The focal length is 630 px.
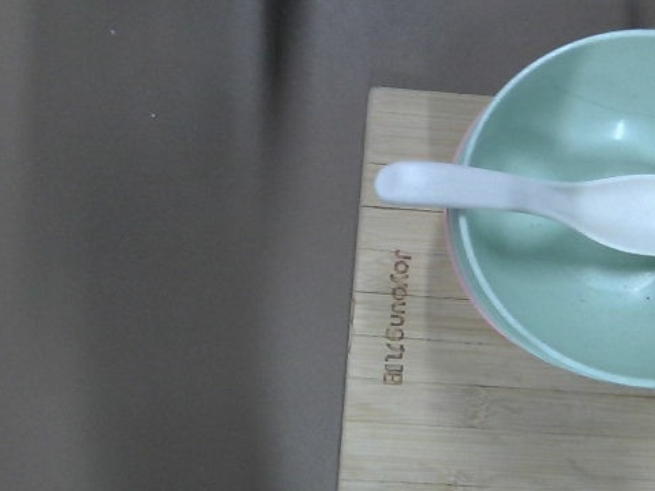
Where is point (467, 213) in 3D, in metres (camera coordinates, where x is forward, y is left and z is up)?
(0.236, -0.053, 0.012)

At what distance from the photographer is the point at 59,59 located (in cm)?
34.6

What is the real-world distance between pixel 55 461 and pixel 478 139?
27.9 centimetres

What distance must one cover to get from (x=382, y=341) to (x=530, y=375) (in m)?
0.08

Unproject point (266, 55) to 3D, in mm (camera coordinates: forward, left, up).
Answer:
(343, 33, 103)

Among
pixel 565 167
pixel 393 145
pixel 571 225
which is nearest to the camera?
pixel 571 225

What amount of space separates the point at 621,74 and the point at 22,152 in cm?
30.0

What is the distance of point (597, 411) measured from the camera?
325mm

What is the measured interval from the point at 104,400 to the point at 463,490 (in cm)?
19.6

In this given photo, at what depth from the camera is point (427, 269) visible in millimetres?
326

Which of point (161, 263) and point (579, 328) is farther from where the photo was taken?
point (161, 263)

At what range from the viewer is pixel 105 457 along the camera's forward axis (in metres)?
0.35

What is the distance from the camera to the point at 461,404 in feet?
1.07

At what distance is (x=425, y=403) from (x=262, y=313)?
98 millimetres

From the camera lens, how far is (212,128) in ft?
1.13

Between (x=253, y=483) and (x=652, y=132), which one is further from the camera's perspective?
(x=253, y=483)

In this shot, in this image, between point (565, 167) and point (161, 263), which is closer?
point (565, 167)

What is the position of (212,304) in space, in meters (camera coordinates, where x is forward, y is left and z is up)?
(0.346, 0.062, -0.032)

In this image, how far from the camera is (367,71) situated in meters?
0.34

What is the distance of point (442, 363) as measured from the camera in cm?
32.6

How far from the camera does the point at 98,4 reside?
345 mm

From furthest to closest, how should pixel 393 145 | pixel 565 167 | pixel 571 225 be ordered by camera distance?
pixel 393 145 > pixel 565 167 > pixel 571 225

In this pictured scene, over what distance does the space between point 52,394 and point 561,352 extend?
0.27 meters
